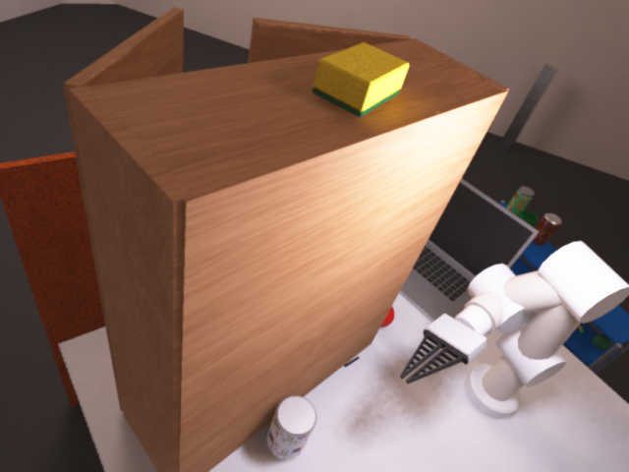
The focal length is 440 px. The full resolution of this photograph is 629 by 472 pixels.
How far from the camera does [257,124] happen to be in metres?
0.41

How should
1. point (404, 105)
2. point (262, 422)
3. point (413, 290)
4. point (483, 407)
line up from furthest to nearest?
point (413, 290), point (483, 407), point (262, 422), point (404, 105)

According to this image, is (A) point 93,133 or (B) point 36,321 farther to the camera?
(B) point 36,321

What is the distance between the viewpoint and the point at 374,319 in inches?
36.09

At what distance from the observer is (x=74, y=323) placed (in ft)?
4.46

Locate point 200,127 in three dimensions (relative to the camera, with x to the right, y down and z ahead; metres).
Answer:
(-0.099, -0.094, 0.385)

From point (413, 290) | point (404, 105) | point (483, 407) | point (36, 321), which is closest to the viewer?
point (404, 105)

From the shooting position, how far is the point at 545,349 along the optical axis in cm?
81.7

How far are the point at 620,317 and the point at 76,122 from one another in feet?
5.80

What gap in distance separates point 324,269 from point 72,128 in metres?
0.32

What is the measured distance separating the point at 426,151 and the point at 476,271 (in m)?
0.81

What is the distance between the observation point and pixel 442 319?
0.80 metres

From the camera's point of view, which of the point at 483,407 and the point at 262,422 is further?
the point at 483,407

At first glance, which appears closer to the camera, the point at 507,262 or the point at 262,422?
the point at 262,422

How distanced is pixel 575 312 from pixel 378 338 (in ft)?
1.54

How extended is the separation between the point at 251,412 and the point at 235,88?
522mm

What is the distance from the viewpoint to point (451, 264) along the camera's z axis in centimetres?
129.9

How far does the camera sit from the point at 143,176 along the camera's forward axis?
331 millimetres

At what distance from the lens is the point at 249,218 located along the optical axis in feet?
1.24

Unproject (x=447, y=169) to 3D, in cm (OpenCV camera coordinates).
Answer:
(19.5, -9.7, 64.9)

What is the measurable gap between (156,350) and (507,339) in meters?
0.70

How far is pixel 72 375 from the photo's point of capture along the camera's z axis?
33.25 inches

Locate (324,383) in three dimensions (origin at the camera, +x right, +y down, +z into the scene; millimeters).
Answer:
(22, 314, 947)
